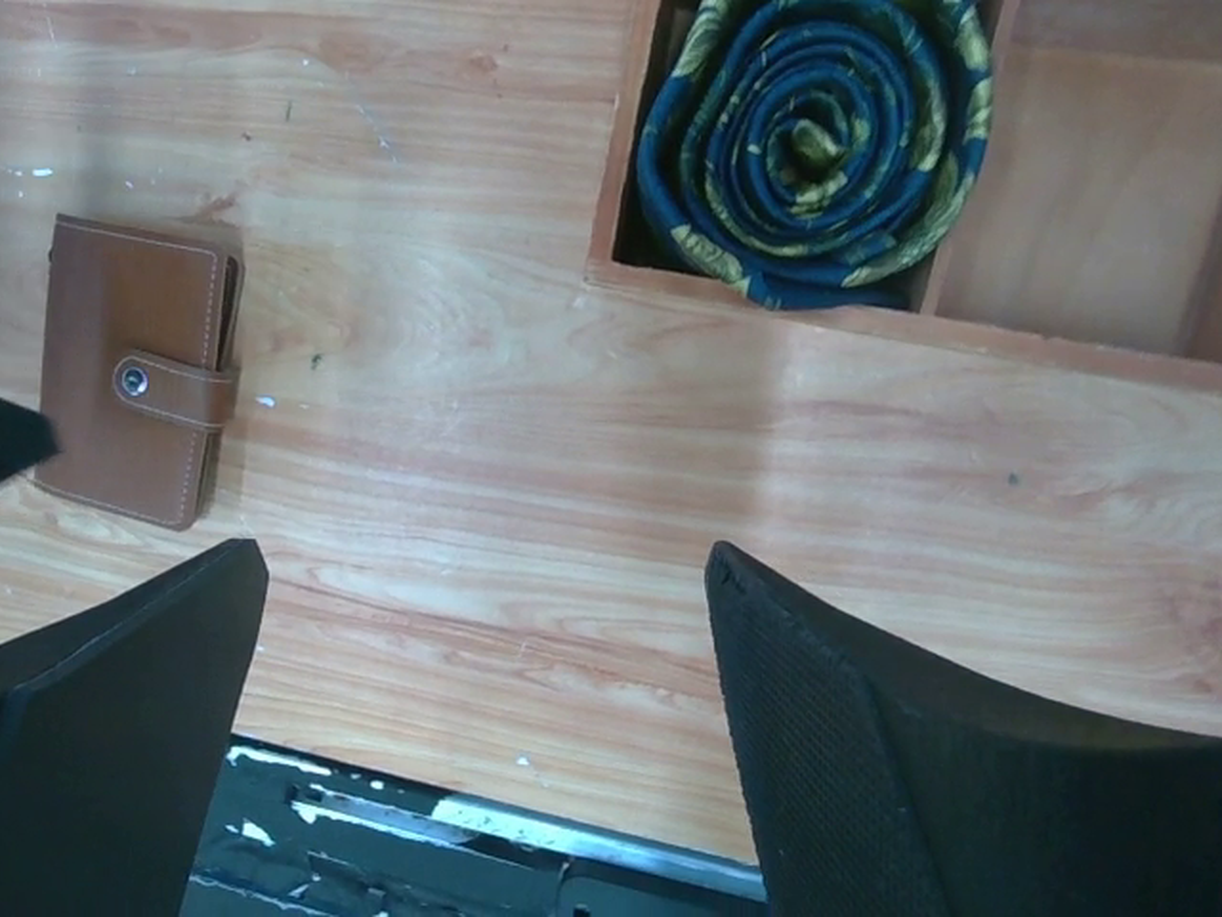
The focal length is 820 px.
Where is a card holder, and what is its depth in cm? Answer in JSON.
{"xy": [142, 381], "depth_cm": 28.9}
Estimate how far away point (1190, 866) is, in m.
0.05
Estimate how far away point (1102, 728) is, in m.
0.07
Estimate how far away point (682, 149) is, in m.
0.21
